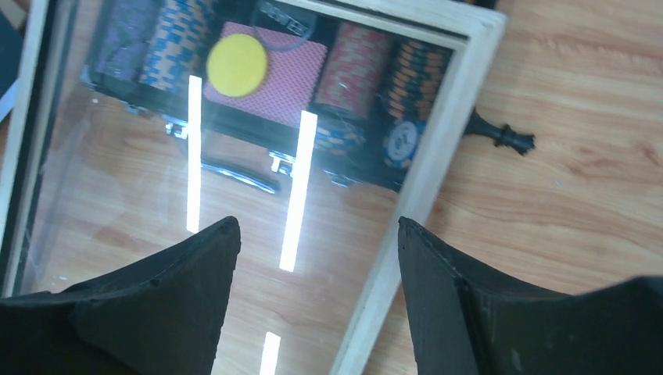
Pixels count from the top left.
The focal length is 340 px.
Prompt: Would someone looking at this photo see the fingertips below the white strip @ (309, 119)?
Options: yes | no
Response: yes

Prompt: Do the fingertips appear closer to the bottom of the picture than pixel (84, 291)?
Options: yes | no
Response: no

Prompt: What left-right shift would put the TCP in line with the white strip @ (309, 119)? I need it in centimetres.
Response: left by 0.8 cm

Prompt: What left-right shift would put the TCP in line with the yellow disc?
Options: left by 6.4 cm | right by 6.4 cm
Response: left by 6.4 cm

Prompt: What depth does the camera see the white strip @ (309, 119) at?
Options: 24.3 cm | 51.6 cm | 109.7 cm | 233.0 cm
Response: 24.3 cm

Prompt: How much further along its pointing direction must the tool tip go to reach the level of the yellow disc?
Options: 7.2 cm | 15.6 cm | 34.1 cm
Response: 15.6 cm

